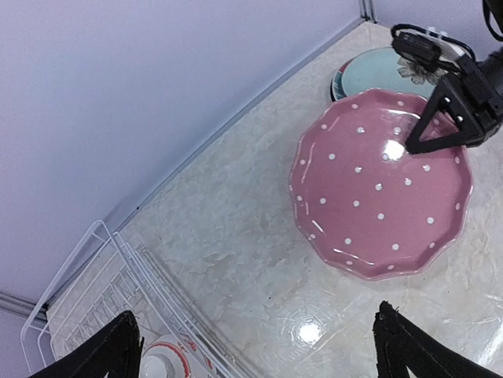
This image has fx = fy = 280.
(1) In image coordinates, is the dish rack at x=126, y=283 located right or left of the pink polka-dot plate at x=378, y=209?
Solution: left
(2) Imagine the robot picked up the pink polka-dot plate at x=378, y=209 and placed it at the dish rack at x=126, y=283. Would it have moved the object closer to the camera or farther from the camera?
Solution: farther
(3) In the image, does the dish rack at x=126, y=283 appear up or down from the pink polka-dot plate at x=378, y=209?
Solution: down
